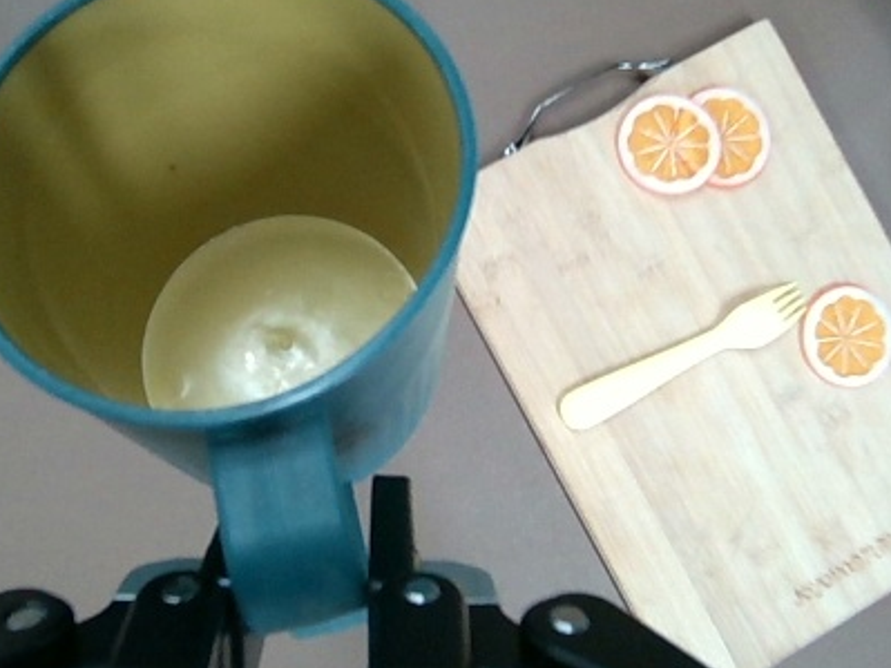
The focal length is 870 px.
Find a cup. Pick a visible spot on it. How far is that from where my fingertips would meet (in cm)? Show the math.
Where the fingertips would meet: at (321, 560), depth ≈ 16.4 cm
Cup: at (213, 90), depth ≈ 17.1 cm
Forward = object depth − fingertip depth = 17.1 − 16.4 = 0.7 cm
Right of the fingertips ≈ -2.2 cm
Down from the fingertips ≈ -9.0 cm
Total distance = √(forward² + right² + down²) = √(0.7² + (-2.2)² + (-9.0)²) = 9.3 cm
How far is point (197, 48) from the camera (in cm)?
16.2
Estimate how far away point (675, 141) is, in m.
0.493
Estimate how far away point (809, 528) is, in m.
0.500
